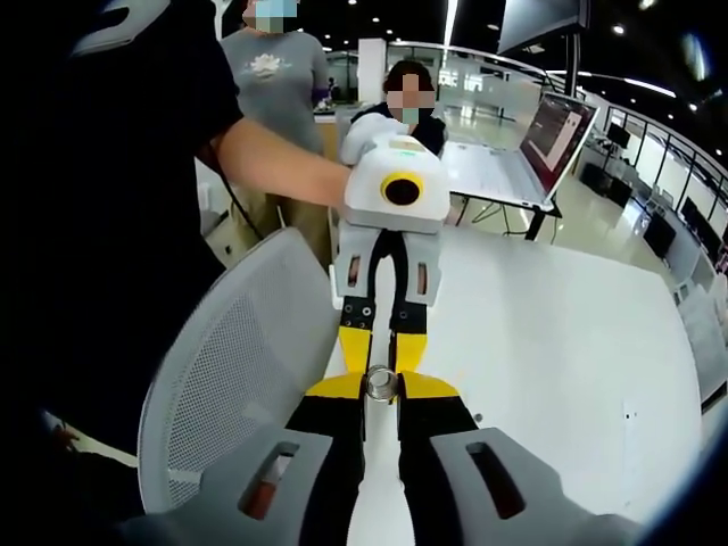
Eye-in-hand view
1. i need the depth for the spring near 380,383
4 inches
2. i need the depth for the spot at 288,329
12 inches
3. i need the depth for the open laptop near 536,148
18 inches
4. i need the depth for the spot at 315,273
14 inches
5. i need the depth for the spot at 239,276
10 inches
6. i need the depth for the spot at 292,125
24 inches
7. How far away from the viewer does the spot at 513,98 sit?
142 inches
8. From the camera's point of view, is the spot at 497,456 or the spot at 411,165 farther away?
The spot at 411,165
